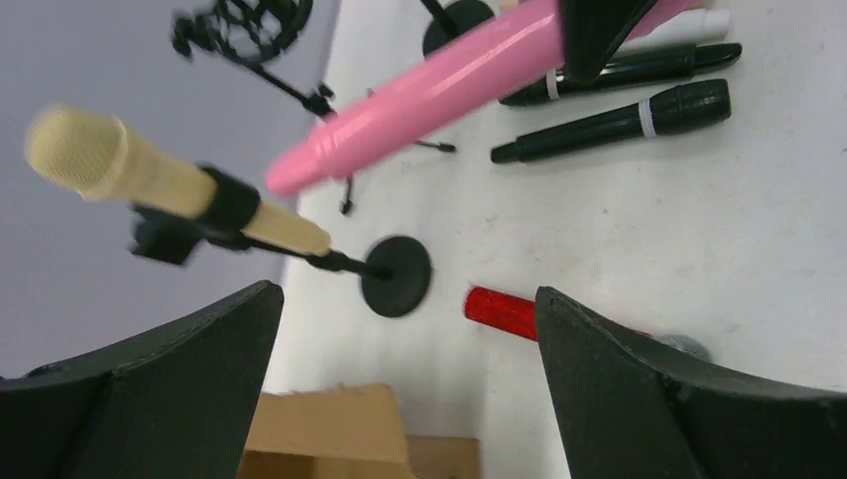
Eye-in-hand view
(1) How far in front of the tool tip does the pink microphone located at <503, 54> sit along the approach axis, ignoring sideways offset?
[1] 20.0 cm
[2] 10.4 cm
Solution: 2
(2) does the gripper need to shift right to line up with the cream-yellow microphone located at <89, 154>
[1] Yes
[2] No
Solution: 2
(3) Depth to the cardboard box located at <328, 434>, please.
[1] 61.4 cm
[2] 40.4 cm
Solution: 2
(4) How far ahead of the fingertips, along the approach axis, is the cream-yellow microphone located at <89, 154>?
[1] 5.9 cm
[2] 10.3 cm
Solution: 2
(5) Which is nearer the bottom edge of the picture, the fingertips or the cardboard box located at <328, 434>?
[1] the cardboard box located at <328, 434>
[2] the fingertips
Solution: 1
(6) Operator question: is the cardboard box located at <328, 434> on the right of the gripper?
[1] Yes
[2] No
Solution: 2
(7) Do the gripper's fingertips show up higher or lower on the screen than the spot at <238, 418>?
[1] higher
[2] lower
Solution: 1
